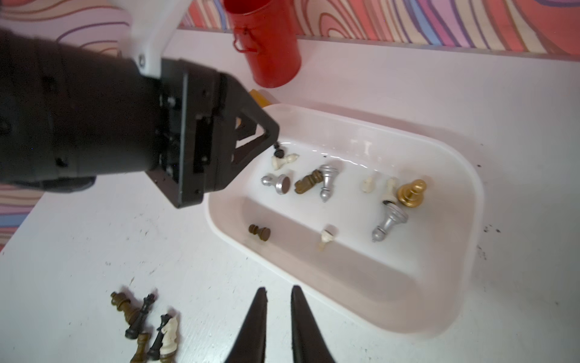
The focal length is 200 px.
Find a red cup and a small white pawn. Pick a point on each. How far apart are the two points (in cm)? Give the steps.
Red cup: at (264, 37), depth ≈ 29.4 cm
Small white pawn: at (291, 158), depth ≈ 29.5 cm
Gap in the image plane ≈ 16.7 cm
Depth gap = 29.5 − 29.4 = 0.1 cm
Distance = √(gap in the image plane² + depth gap²) = √(16.7² + 0.1²) = 16.7 cm
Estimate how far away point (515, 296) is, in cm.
18.6
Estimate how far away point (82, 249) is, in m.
0.343
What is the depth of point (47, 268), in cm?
34.8
